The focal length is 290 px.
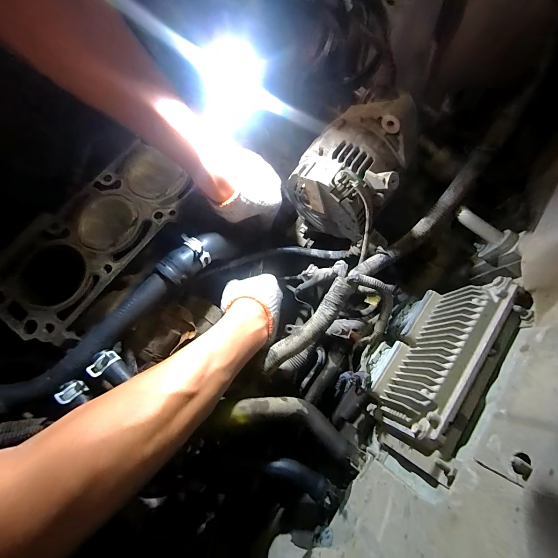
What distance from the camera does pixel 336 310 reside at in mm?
366

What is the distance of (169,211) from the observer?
0.39 metres

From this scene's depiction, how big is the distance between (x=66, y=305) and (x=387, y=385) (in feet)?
1.28

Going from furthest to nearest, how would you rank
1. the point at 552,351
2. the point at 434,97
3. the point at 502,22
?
the point at 434,97, the point at 502,22, the point at 552,351

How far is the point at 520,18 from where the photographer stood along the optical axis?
301 mm

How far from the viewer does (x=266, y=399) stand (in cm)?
34.9

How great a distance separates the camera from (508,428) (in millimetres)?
201

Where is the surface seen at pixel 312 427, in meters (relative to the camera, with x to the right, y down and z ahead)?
(0.042, 0.184, 0.362)

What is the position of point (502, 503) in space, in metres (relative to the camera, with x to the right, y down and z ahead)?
(0.127, 0.128, 0.167)

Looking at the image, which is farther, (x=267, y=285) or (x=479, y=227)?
(x=267, y=285)

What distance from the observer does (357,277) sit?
0.36 metres

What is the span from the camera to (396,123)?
32.5 cm

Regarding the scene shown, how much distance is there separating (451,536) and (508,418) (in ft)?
0.28

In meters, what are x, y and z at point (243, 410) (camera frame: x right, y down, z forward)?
(-0.039, 0.144, 0.320)

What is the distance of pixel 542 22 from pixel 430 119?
0.14 meters

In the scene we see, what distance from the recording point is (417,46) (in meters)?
0.38

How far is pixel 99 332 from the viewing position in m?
0.35

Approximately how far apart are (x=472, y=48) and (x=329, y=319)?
36.3 cm

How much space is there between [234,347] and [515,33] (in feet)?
1.48

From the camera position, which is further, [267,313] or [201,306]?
[201,306]

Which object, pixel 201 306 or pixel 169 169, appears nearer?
pixel 169 169

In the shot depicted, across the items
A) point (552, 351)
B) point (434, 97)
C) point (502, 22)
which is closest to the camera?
point (552, 351)

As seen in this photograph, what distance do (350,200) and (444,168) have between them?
224 mm
